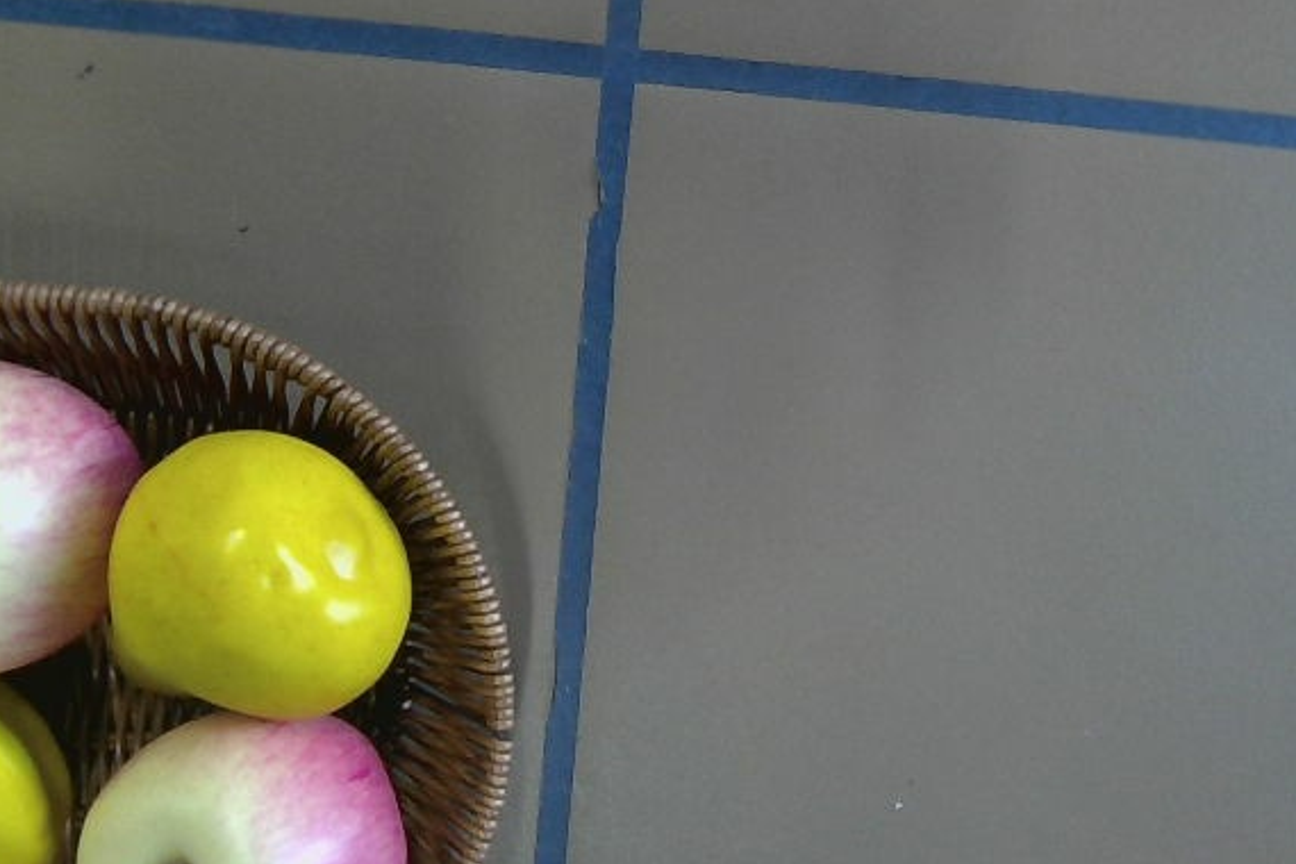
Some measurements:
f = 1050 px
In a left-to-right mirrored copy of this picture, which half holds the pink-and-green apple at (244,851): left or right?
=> Right.
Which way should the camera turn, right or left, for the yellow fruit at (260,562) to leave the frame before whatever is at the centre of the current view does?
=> Right.
